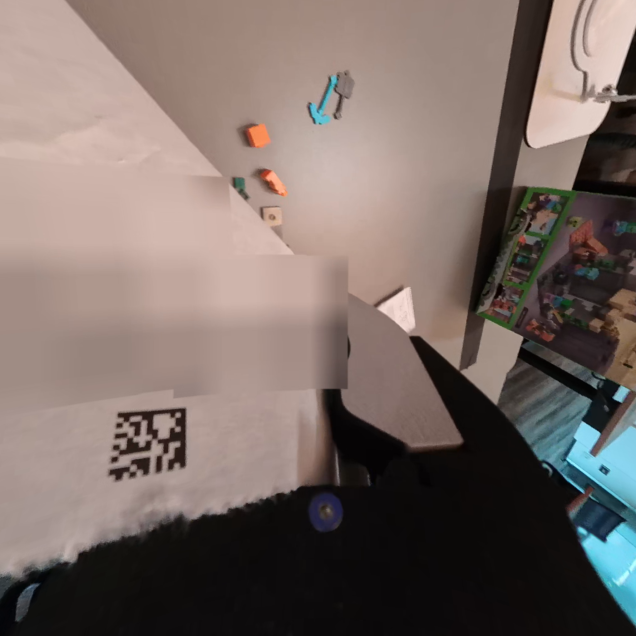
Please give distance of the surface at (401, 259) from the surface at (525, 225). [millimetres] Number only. 194
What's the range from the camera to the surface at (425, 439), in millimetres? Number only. 65
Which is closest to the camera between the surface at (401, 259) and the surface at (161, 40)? surface at (161, 40)
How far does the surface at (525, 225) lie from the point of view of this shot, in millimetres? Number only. 376
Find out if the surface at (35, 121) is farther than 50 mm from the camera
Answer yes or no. Yes
